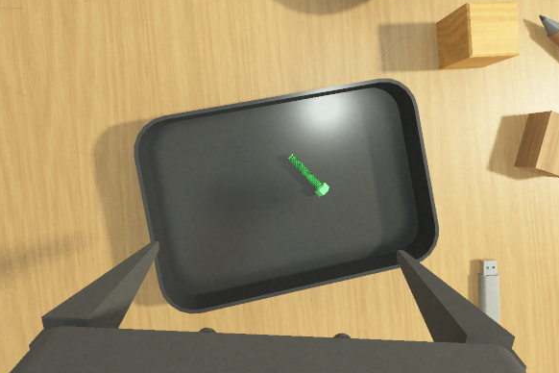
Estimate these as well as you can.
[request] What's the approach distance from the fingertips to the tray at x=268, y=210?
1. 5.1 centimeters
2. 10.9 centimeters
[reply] 2. 10.9 centimeters
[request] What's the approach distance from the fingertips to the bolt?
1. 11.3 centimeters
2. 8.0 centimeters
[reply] 1. 11.3 centimeters
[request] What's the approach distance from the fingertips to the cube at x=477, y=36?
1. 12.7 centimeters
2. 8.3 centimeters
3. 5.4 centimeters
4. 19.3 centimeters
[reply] 1. 12.7 centimeters
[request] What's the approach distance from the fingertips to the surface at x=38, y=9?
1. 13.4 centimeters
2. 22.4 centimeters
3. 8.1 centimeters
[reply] 1. 13.4 centimeters
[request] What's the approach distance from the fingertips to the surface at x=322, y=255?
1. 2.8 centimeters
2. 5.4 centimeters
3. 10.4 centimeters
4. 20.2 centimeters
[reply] 3. 10.4 centimeters
